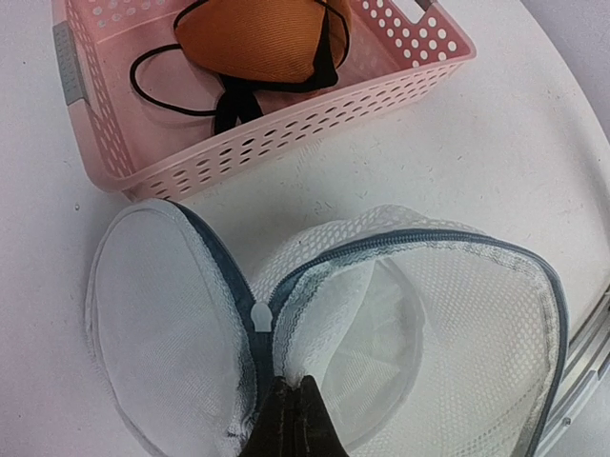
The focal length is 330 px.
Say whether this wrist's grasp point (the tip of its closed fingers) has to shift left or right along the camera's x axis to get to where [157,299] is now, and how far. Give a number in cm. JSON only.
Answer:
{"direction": "left", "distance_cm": 6.5}

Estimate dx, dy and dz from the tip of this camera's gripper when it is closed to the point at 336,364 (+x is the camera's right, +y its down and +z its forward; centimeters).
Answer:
(2.8, 4.3, 11.2)

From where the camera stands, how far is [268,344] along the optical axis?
0.317 feet

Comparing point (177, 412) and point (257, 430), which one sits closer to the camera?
point (257, 430)

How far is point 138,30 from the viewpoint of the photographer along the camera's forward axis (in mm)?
247

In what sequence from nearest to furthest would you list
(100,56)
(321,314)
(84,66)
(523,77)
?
(321,314)
(84,66)
(100,56)
(523,77)

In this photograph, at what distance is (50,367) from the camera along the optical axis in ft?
0.579

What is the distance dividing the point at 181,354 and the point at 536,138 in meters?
0.437

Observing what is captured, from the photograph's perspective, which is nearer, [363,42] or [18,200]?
[18,200]

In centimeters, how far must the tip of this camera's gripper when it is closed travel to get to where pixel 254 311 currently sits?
2.9

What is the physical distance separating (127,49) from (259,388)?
294mm

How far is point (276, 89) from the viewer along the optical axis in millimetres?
232

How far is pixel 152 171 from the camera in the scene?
145 mm

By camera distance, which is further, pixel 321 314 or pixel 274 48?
pixel 274 48

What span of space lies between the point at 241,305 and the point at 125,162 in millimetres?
150

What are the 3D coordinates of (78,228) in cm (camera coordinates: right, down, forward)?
(-16.2, 0.4, 20.5)

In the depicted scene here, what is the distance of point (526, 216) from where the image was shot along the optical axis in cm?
29.2

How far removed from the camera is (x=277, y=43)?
214 mm

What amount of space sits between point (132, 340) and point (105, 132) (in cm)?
12.2

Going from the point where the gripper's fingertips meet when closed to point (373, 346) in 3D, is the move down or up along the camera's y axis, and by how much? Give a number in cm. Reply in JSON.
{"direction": "down", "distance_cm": 2.8}

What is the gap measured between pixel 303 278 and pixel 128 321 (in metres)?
0.112

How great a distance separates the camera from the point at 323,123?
8.80 inches

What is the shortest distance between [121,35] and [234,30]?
128mm

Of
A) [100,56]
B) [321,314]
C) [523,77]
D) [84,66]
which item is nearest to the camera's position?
[321,314]

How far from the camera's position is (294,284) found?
96 millimetres

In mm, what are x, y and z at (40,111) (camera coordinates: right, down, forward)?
(-228, -99, 215)

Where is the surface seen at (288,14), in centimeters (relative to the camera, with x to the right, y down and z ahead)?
(-0.7, -15.7, 21.0)
